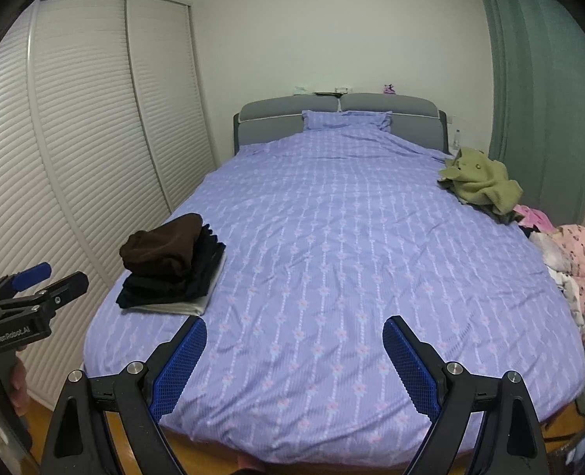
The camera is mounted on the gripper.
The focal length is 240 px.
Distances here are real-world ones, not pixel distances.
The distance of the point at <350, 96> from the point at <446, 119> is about 0.99m.
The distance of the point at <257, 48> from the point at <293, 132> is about 1.02m.
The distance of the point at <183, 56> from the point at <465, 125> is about 2.84m.
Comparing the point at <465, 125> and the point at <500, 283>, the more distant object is the point at <465, 125>.
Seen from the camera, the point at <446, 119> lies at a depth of 1.78m.
